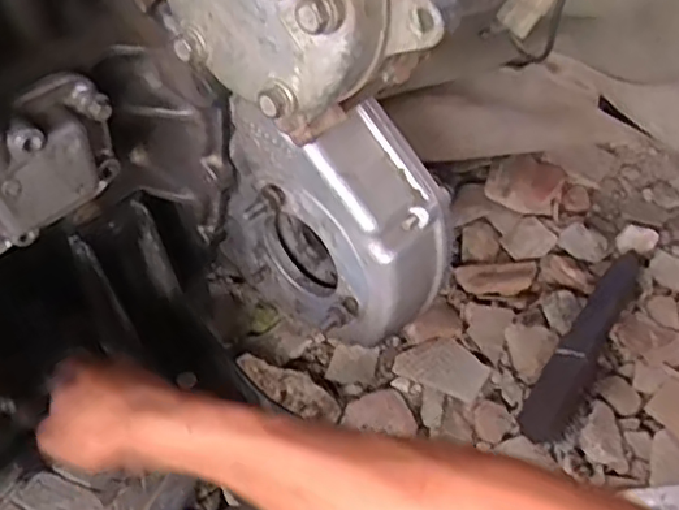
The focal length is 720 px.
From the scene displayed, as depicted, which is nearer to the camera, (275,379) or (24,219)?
(24,219)

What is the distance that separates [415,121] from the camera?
0.862 m

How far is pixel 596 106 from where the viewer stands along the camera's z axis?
0.801 metres

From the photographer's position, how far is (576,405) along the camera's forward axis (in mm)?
658

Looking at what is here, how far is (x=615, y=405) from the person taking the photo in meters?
0.683

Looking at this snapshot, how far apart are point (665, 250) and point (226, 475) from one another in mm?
590

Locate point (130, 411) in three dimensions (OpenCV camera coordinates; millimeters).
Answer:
(-112, 84, 388)

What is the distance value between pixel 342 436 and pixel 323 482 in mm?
24

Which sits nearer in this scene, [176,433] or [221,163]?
[176,433]

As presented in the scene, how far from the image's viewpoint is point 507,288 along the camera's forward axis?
0.769m

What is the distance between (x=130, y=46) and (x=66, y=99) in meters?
0.047

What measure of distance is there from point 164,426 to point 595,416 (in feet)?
1.428

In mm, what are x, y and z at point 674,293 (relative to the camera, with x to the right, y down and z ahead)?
(346, 40, 746)

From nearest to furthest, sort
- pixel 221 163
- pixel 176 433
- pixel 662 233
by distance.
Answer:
pixel 176 433 → pixel 221 163 → pixel 662 233

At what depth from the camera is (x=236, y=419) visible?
36.6cm

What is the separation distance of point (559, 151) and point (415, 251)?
1.566 ft

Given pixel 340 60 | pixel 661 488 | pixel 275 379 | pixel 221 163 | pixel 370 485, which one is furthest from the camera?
pixel 275 379

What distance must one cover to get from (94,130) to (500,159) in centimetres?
56.0

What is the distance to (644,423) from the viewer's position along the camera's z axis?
2.186ft

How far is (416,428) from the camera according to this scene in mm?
683

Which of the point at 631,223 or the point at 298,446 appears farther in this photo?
the point at 631,223

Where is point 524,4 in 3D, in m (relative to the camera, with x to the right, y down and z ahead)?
(0.086, -0.117, 0.337)

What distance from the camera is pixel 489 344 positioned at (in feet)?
2.401
